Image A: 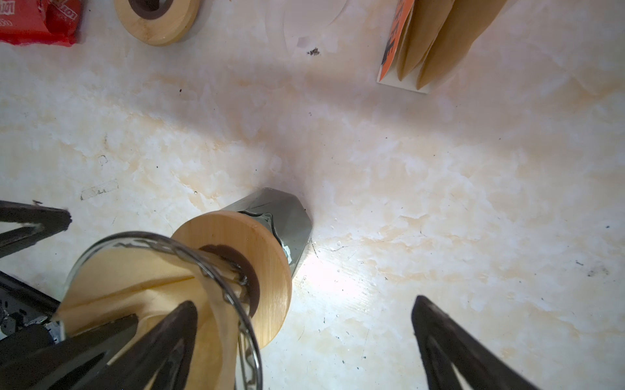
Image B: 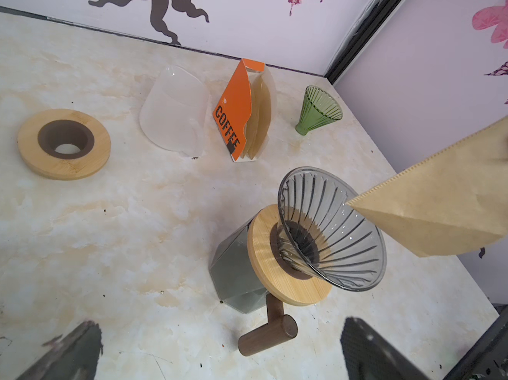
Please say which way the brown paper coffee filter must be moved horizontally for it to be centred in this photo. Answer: Left
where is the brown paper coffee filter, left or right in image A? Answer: Right
